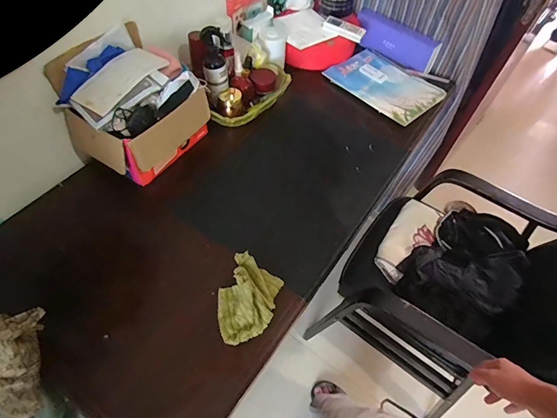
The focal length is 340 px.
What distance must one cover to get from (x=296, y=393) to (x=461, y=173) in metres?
0.925

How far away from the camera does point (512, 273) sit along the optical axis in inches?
37.24

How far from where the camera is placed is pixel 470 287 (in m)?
0.900

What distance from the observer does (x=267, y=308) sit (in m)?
0.600

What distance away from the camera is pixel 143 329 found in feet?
2.460

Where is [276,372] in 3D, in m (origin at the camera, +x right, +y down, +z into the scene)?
(-0.007, 0.589, 1.241)

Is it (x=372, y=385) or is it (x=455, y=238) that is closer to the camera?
(x=455, y=238)

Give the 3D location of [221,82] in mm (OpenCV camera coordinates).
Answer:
(-139, -308, 836)

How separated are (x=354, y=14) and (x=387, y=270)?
2.559 feet

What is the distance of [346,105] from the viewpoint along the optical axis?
937 millimetres

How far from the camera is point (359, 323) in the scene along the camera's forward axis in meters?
1.008

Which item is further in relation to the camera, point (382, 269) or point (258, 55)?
point (382, 269)

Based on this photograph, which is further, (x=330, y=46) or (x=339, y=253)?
(x=330, y=46)

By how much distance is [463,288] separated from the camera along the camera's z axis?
0.900 m

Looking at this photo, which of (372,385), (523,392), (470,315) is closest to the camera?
(523,392)

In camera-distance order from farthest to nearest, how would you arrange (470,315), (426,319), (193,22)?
(193,22) → (470,315) → (426,319)

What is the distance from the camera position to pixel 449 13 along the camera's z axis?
0.897 meters

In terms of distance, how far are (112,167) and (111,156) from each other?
0.081 feet

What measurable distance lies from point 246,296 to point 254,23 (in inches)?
28.93

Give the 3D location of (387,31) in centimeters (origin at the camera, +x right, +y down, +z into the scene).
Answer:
(32.3, -52.7, 102.5)

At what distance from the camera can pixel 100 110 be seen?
64.6 centimetres

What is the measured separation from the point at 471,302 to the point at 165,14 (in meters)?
1.116

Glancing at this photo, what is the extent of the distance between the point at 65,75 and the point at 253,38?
0.485m
